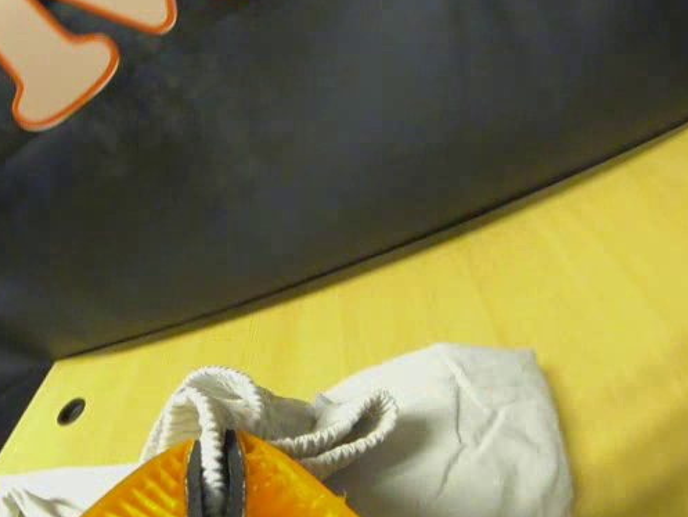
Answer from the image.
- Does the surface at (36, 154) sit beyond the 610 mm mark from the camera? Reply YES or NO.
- NO
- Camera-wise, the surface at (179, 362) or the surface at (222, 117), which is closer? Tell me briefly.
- The surface at (222, 117), I think.
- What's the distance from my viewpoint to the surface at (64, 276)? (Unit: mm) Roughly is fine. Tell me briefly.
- Somewhere near 534 mm.
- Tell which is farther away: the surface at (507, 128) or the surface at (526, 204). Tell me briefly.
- The surface at (526, 204), by depth.
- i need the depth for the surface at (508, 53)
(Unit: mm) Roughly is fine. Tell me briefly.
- 420 mm from the camera.
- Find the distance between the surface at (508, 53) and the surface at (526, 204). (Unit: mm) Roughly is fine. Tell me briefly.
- Looks like 257 mm.
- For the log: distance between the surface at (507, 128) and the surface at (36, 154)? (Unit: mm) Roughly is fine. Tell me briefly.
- Looks like 557 mm.
